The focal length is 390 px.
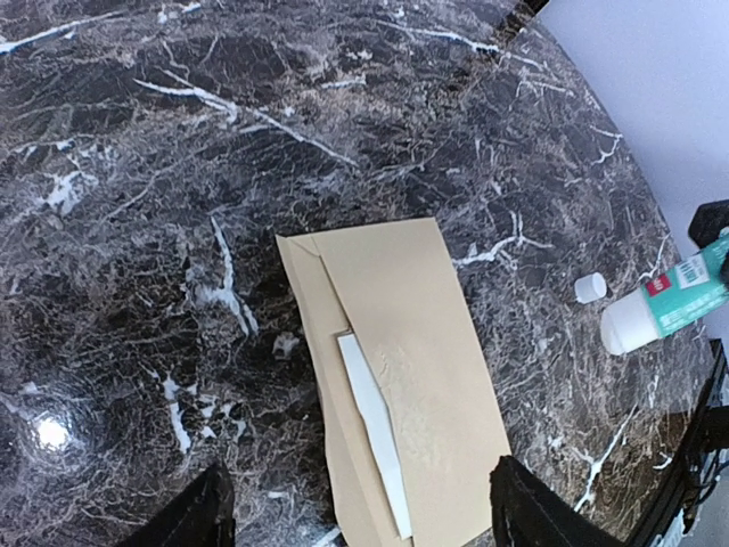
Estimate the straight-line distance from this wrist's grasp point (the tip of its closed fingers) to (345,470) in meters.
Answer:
0.119

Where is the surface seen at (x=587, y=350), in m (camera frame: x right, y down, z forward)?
(0.209, 0.068, 0.305)

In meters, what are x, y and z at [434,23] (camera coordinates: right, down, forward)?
(0.090, -0.285, 0.375)

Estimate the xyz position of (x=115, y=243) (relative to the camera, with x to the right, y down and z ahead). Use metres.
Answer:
(-0.131, -0.017, 0.187)

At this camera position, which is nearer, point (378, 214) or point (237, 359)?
point (237, 359)

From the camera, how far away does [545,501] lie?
65 millimetres

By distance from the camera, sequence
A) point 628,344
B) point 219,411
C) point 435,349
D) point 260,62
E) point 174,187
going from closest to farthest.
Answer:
1. point 628,344
2. point 219,411
3. point 174,187
4. point 435,349
5. point 260,62

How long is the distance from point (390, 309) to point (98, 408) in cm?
17.4

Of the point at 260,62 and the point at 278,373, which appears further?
the point at 260,62

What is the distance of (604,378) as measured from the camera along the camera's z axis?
305 mm

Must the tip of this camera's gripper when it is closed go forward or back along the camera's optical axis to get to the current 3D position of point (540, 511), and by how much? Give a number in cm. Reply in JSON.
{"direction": "back", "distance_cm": 2.9}

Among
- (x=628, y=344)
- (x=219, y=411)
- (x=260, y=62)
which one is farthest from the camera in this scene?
(x=260, y=62)

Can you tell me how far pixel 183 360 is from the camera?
0.607 ft

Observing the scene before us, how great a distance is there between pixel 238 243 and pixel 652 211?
0.573m

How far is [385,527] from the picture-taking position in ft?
0.636

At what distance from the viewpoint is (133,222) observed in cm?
19.4

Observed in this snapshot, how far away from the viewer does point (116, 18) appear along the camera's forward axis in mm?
225

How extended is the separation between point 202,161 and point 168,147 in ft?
0.080

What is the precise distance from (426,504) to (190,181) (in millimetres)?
239

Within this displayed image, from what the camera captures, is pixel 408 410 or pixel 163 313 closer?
pixel 163 313

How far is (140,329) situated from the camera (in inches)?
7.10

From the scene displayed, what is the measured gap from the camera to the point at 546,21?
593 mm

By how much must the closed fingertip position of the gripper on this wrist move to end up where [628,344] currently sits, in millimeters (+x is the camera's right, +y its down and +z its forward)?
(103, -27, 32)

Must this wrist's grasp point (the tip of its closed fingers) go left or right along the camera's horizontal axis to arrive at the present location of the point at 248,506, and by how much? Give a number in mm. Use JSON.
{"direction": "left", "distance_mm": 57}

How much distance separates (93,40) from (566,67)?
0.620 metres

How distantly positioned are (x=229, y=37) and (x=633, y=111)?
0.639 metres

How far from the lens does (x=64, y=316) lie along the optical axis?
0.165 m
